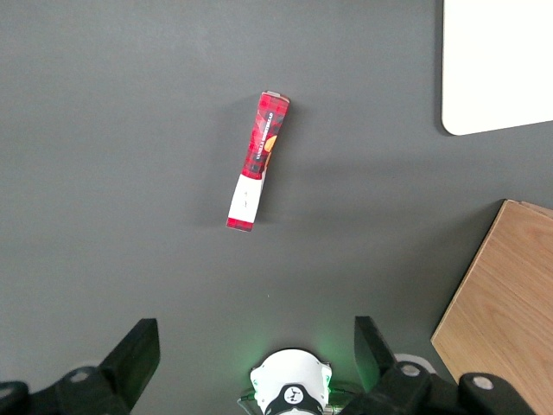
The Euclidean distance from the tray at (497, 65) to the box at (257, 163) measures 42.3 centimeters.
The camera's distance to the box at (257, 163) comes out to 52.9 centimeters.
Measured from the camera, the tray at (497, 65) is 54.4 centimeters away.
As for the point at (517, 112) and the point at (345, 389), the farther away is the point at (345, 389).
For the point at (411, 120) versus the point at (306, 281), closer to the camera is the point at (411, 120).
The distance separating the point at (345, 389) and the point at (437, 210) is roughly 48.8 centimeters.
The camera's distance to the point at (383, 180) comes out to 61.7 centimeters.
